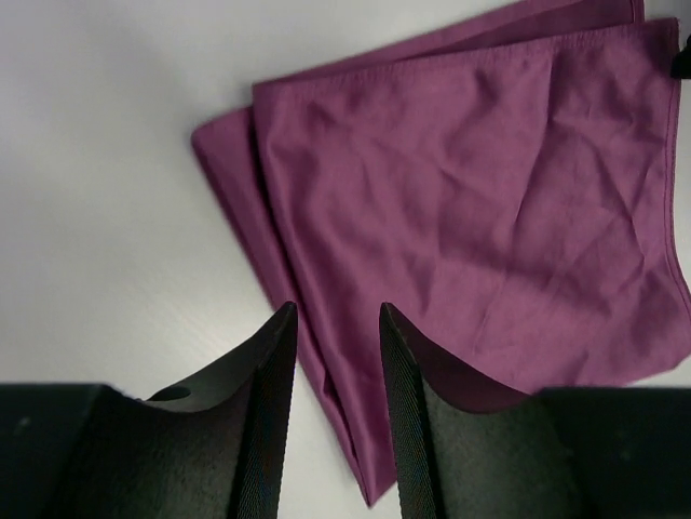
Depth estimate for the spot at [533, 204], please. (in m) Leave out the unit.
0.249
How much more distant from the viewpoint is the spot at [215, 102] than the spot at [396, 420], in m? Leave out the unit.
0.089
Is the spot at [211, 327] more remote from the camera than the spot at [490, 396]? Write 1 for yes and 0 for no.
1
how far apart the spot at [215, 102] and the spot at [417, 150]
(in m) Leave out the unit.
0.102
